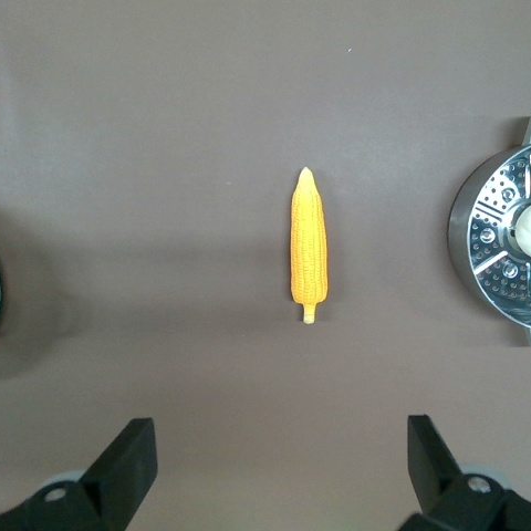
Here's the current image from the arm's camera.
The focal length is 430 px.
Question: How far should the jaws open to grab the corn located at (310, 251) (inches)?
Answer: Maybe 1.8 inches.

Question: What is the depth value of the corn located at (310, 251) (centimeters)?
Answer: The camera is 54.5 centimeters from the corn located at (310, 251).

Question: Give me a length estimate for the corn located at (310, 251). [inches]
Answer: I'd put the corn located at (310, 251) at 8.0 inches.

